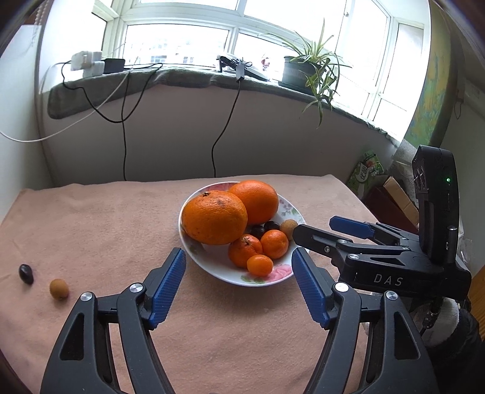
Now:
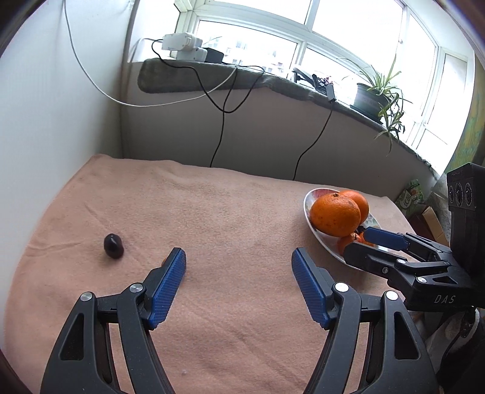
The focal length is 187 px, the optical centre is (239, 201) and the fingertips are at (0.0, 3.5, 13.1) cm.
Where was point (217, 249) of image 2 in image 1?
[93, 270]
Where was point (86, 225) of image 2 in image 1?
[13, 258]
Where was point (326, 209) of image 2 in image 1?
[188, 215]
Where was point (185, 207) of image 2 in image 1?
[75, 230]
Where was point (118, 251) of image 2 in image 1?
[29, 278]
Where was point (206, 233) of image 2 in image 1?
[87, 254]
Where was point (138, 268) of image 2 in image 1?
[40, 292]
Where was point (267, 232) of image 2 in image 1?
[142, 246]
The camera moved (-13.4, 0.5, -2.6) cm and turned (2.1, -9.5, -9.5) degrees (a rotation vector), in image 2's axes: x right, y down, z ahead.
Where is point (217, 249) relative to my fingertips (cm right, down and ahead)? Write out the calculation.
Same point in image 1: (93, 270)
Lens distortion: too large to triangulate
Depth by eye ≈ 21.4 cm
Right of the camera ≈ -2.6 cm
Down from the camera ≈ 5.7 cm
Offset = (right, down, depth) - fingertips = (-2.6, 5.7, 21.4) - (0.0, 3.5, 13.1) = (-2.6, 2.2, 8.3) cm
Would the fingertips close on that exact spot? no
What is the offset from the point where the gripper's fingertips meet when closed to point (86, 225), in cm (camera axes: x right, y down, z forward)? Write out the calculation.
Same point in image 1: (13, 258)
Lens distortion: too large to triangulate
Depth by eye ≈ 18.2 cm
Right of the camera ≈ -20.0 cm
Down from the camera ≈ 3.1 cm
Offset = (right, down, depth) - fingertips = (-20.0, 3.1, 18.2) - (0.0, 3.5, 13.1) = (-20.0, -0.4, 5.1) cm
Would the fingertips close on that exact spot? no
